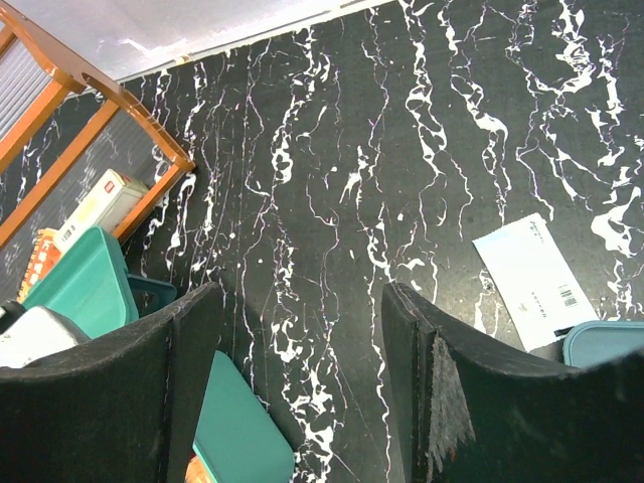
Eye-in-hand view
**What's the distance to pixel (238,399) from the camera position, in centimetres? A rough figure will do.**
36 cm

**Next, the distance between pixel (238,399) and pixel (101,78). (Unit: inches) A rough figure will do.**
16 in

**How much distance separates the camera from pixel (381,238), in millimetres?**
385 mm

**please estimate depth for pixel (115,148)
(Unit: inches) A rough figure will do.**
21 in

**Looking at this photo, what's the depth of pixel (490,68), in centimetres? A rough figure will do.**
38 cm

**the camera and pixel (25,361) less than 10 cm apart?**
No

